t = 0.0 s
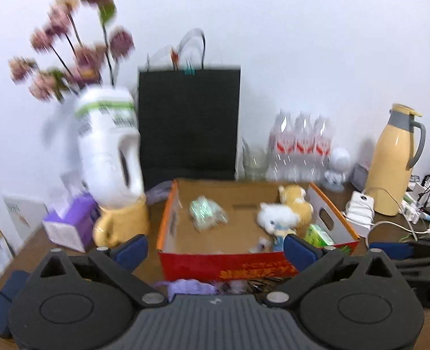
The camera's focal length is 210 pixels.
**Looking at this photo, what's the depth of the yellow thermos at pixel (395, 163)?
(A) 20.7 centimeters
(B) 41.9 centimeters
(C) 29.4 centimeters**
B

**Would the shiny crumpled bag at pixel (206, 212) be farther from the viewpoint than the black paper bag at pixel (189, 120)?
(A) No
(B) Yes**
A

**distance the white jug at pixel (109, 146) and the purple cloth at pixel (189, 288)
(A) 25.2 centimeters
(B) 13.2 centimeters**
A

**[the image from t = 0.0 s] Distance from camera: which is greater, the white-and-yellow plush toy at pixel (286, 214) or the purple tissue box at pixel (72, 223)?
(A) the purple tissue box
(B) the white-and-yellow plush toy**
B

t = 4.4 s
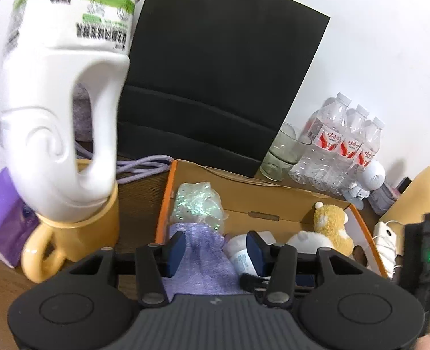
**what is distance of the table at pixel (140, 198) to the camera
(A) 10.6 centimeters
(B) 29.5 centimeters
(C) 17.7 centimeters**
B

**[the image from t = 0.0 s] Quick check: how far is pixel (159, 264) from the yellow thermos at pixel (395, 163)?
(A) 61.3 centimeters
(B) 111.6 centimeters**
A

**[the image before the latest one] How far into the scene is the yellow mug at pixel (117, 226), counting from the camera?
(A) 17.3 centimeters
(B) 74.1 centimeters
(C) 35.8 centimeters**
C

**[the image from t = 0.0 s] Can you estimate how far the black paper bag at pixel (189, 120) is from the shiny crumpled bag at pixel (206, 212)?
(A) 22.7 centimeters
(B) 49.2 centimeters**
A

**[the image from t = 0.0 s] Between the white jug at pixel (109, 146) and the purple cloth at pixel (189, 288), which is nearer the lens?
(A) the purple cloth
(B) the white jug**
A

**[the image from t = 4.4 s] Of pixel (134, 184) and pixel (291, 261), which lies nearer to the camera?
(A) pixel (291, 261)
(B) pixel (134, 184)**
A

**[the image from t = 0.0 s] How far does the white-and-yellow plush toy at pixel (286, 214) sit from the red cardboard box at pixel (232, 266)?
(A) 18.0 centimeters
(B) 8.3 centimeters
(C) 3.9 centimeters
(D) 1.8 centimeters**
A

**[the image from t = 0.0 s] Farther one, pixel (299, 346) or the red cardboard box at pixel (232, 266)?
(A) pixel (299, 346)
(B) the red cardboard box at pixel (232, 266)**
B

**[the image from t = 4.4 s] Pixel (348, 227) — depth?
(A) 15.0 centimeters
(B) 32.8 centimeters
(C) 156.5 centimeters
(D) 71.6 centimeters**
B

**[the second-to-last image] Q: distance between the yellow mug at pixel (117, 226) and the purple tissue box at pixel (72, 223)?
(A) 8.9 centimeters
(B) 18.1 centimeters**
A

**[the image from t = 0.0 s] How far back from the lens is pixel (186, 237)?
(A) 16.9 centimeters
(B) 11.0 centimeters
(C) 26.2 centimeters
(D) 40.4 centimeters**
D

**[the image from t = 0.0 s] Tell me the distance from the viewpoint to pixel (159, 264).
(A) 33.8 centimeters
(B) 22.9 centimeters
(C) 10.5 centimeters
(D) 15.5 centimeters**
A

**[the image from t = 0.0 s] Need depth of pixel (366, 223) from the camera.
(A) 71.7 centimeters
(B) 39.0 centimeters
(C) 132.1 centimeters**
B

